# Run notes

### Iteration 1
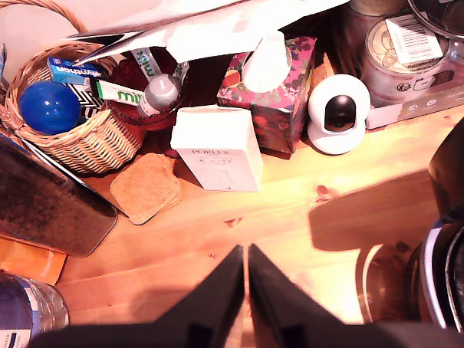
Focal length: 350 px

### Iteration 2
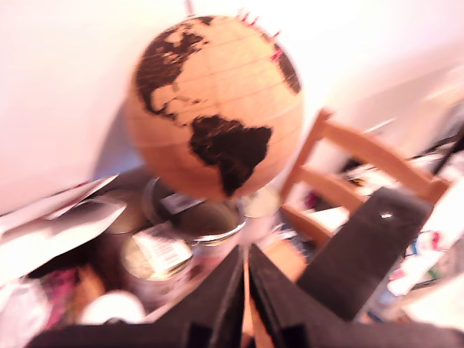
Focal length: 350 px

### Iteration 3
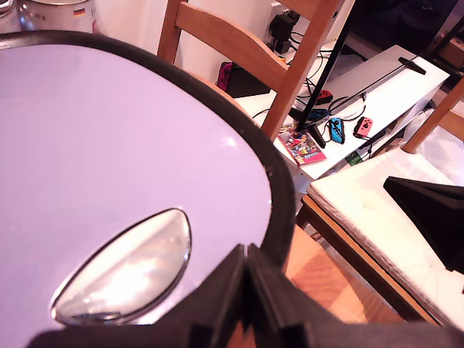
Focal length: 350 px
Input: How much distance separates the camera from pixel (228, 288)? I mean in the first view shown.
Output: 95 millimeters.
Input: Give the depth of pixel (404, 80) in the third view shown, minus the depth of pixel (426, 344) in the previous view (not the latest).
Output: 1843 millimeters.
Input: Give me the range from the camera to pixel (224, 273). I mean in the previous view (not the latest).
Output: 105 millimeters.
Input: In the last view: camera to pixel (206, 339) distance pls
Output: 67 millimeters.
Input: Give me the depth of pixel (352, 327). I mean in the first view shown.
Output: 56 millimeters.
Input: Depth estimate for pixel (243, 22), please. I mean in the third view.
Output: 1223 millimeters.
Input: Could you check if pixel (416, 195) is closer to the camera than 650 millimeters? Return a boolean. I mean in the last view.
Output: True
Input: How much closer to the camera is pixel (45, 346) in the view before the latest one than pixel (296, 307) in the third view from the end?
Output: 30 millimeters.
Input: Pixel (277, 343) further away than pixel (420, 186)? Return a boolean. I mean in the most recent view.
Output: False
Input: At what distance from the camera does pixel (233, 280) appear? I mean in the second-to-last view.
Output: 100 millimeters.
